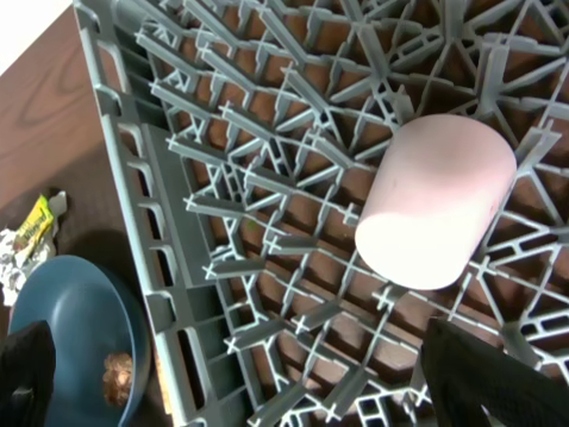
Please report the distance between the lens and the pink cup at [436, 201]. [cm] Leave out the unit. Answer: 19.7
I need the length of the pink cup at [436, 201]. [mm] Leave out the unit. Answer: 103
